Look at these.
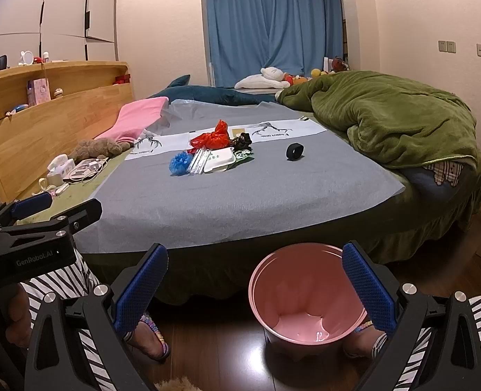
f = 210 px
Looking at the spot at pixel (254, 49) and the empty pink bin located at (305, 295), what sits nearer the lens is the empty pink bin located at (305, 295).
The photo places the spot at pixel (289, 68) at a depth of 199.0 centimeters.
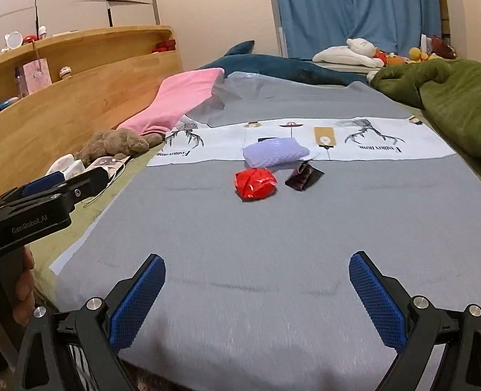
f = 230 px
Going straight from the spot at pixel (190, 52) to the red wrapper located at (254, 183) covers 134.7 centimeters.
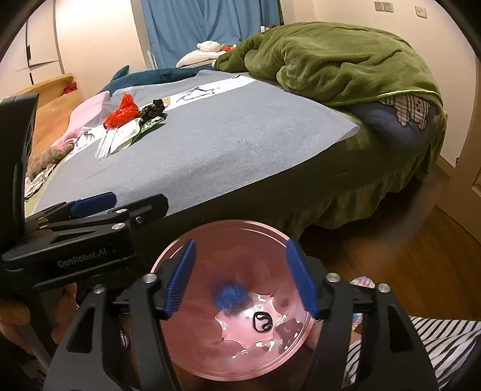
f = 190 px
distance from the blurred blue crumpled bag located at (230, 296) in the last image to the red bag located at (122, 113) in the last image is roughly 57.0 centimeters
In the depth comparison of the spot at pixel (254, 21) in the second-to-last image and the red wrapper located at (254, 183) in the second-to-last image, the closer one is the red wrapper located at (254, 183) in the second-to-last image.
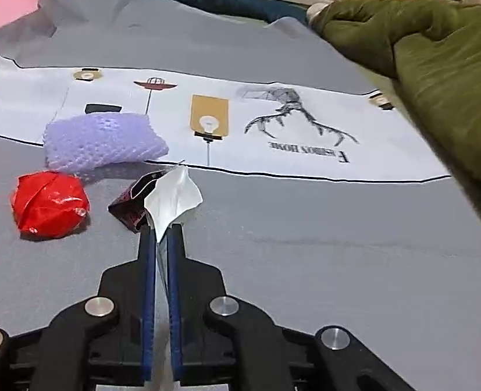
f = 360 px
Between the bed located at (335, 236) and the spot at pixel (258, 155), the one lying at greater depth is the spot at pixel (258, 155).
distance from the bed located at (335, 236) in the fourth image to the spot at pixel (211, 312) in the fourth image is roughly 32.1 centimeters
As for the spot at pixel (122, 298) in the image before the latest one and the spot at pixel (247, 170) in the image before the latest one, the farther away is the spot at pixel (247, 170) in the image before the latest one.
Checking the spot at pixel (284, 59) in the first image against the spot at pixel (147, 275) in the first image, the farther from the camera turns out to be the spot at pixel (284, 59) in the first image.
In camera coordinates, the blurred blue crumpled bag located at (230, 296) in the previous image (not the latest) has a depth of 41.1 centimeters.
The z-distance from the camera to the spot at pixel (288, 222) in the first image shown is 44.4 centimeters.
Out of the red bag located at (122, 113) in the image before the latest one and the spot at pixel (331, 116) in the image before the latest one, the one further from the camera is the red bag located at (122, 113) in the image before the latest one.
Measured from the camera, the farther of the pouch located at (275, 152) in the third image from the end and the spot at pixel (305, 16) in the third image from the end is the spot at pixel (305, 16) in the third image from the end.
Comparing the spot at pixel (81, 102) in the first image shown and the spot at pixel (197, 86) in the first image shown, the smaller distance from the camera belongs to the spot at pixel (81, 102) in the first image shown.
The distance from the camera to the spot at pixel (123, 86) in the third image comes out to 98.5 centimeters.
